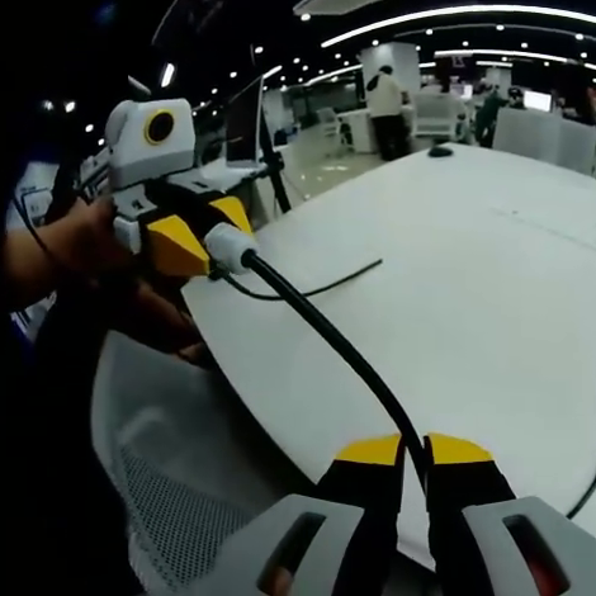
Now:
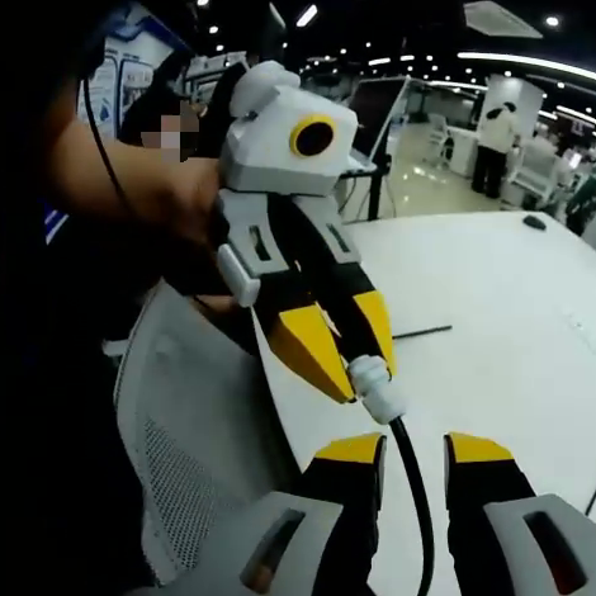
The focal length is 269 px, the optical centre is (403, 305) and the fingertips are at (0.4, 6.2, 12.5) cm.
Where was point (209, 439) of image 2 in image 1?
[189, 456]
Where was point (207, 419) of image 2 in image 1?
[181, 436]
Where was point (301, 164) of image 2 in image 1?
[159, 149]
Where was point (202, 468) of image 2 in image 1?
[188, 487]
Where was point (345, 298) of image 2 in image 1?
[203, 208]
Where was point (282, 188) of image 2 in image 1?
[152, 173]
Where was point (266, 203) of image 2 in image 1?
[144, 187]
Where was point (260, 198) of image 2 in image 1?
[139, 186]
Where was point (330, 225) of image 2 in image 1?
[194, 181]
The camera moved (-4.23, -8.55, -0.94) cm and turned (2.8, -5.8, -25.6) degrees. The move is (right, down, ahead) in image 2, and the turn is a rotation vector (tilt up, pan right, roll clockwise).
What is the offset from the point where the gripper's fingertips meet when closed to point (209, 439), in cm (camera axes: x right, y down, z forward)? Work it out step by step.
Same point in image 1: (189, 456)
Lens distortion: too large to triangulate
Depth ≈ 20.0 cm
Right of the camera ≈ -20.3 cm
Down from the camera ≈ 14.0 cm
Offset = (right, down, depth) - fingertips = (-20.3, 14.0, 20.0) - (0.4, 6.2, 12.5) = (-20.7, 7.8, 7.5) cm
Between the fingers? no
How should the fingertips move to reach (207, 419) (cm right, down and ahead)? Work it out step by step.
Same point in image 1: (181, 436)
Lens distortion: too large to triangulate
Depth ≈ 21.3 cm
Right of the camera ≈ -21.2 cm
Down from the camera ≈ 12.3 cm
Offset = (right, down, depth) - fingertips = (-21.2, 12.3, 21.3) - (0.4, 6.2, 12.5) = (-21.6, 6.1, 8.8) cm
Between the fingers? no
